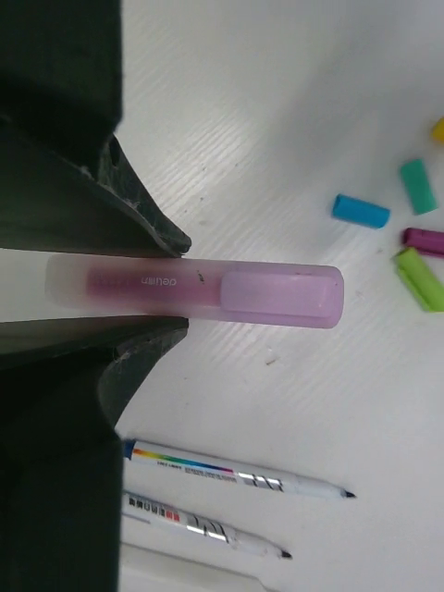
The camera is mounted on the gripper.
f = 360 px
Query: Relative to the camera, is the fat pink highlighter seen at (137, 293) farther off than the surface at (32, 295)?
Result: no
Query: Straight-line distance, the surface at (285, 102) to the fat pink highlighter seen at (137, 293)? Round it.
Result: 15 centimeters
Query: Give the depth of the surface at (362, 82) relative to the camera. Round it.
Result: 21 centimeters
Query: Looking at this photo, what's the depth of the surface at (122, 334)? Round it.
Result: 8 centimeters
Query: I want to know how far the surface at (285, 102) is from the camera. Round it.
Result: 21 centimeters
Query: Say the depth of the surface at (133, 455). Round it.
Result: 20 centimeters
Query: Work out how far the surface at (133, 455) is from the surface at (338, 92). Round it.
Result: 24 centimeters
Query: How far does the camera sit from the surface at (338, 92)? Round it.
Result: 21 centimeters
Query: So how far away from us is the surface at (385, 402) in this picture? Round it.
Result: 21 centimeters
